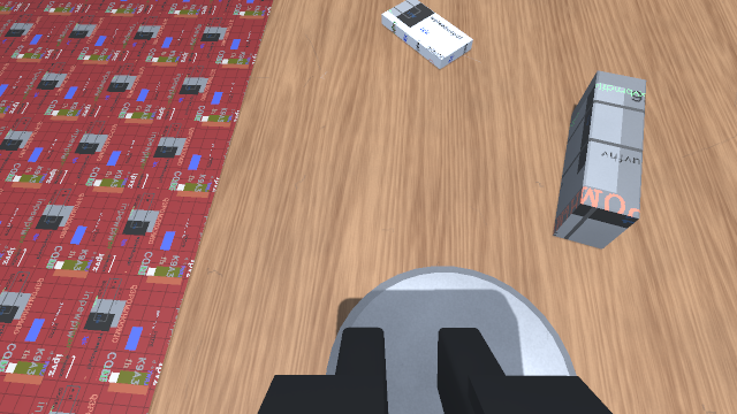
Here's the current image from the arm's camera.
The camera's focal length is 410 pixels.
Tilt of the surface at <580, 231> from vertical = 0 deg
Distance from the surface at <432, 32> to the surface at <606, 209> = 0.151 m
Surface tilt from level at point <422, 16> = 0 deg
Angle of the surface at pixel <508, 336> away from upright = 90 deg
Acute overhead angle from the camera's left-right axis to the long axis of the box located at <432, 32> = 52 deg
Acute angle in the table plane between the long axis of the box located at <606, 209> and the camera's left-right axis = 71 deg
